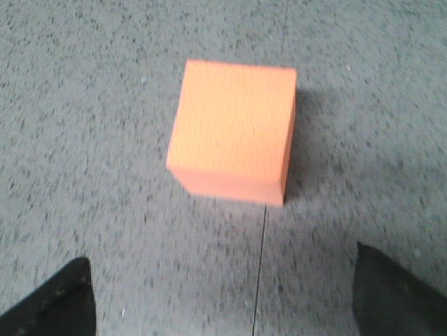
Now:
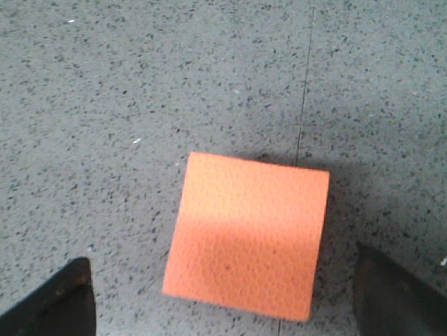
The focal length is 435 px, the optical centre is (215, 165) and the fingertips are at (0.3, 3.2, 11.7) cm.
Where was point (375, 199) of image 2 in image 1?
[343, 117]
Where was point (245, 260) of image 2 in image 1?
[231, 139]
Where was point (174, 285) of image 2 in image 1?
[175, 158]
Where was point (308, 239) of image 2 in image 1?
[280, 122]
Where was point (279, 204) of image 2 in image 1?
[257, 95]
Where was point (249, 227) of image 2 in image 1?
[233, 113]
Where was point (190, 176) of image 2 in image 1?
[187, 78]
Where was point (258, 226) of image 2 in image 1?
[241, 113]
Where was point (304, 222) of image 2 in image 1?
[277, 108]
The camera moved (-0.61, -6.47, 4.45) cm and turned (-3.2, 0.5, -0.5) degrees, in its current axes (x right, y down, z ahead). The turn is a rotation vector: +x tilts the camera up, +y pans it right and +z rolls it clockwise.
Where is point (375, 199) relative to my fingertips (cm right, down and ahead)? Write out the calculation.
Same point in image 1: (343, 117)
Lens distortion: small
Corrected for the turn = (343, 117) rotated by (3.2, -0.5, 0.5) degrees = (340, 93)
Parallax in y = 93 - 199 = -106 px
Pixels from centre = 93 - 165 = -72 px
Depth = (focal length * move down - pixels from centre * move ahead) / parallax = (435 * (-6.47) - (-72) * 4.45) / (-106) = (-2814.45 - (-320.4)) / (-106) = -2494.05 / (-106) = 23.5 cm
Right of the camera = (x - centre x) * depth / focal length = (375 - 215) * 23.5 / 435 = 8.6 cm
Down from the camera = (y - centre y) * depth / focal length = (199 - 165) * 23.5 / 435 = 1.8 cm
Offset = (right, down, depth) - fingertips = (8.6, 1.8, 23.5) - (0.3, 3.2, 11.7) = (8.3, -1.4, 11.8) cm
Is that point where the fingertips would close? no
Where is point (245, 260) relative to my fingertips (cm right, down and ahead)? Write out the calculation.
Same point in image 1: (231, 139)
Lens distortion: small
Corrected for the turn = (231, 139) rotated by (3.2, -0.5, 0.5) degrees = (228, 115)
Parallax in y = 115 - 260 = -145 px
Pixels from centre = 115 - 165 = -50 px
Depth = (focal length * move down - pixels from centre * move ahead) / parallax = (435 * (-6.47) - (-50) * 4.45) / (-145) = (-2814.45 - (-222.5)) / (-145) = -2591.95 / (-145) = 17.9 cm
Right of the camera = (x - centre x) * depth / focal length = (245 - 215) * 17.9 / 435 = 1.2 cm
Down from the camera = (y - centre y) * depth / focal length = (260 - 165) * 17.9 / 435 = 3.9 cm
Offset = (right, down, depth) - fingertips = (1.2, 3.9, 17.9) - (0.3, 3.2, 11.7) = (0.9, 0.7, 6.2) cm
Is that point where the fingertips would close? no
